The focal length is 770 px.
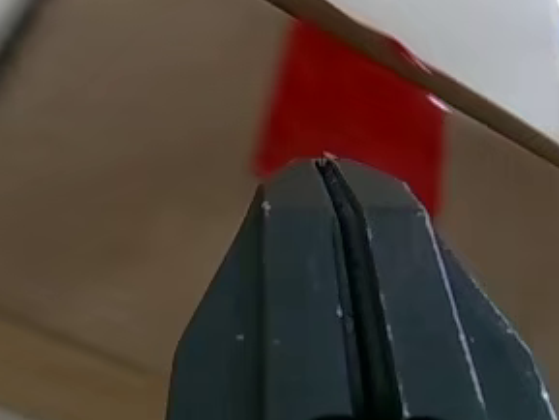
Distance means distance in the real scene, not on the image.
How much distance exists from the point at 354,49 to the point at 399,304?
0.10 metres

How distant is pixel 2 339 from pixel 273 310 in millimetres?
62

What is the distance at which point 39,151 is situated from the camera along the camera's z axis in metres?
0.12

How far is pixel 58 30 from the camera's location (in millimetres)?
125

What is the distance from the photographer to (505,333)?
0.213ft

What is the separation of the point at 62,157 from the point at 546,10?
0.24 meters

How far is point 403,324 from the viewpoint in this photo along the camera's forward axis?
0.208 feet

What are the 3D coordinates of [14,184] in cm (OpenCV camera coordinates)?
(-3.8, -0.4, 11.1)

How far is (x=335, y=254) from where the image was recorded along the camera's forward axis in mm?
69

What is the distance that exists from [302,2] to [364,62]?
0.059ft

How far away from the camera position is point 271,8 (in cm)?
15.1

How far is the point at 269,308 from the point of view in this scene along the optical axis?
0.06 metres

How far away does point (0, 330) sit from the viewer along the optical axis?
107 millimetres

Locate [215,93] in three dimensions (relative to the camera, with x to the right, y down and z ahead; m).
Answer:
(-0.012, -0.021, 0.136)

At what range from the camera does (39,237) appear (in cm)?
10.9

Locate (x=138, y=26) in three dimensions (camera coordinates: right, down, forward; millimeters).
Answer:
(-25, -33, 134)

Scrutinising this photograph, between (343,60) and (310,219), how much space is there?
89mm
